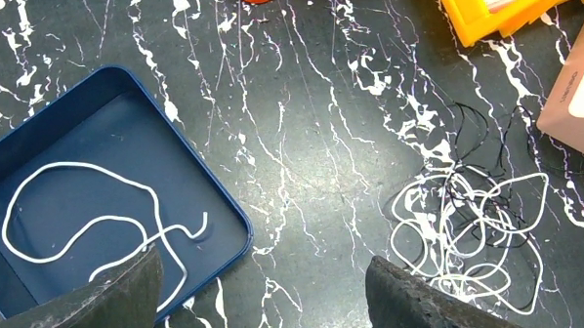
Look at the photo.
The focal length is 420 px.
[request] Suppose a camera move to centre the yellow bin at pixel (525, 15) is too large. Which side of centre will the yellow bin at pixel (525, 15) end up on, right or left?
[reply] left
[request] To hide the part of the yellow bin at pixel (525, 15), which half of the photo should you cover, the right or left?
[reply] right
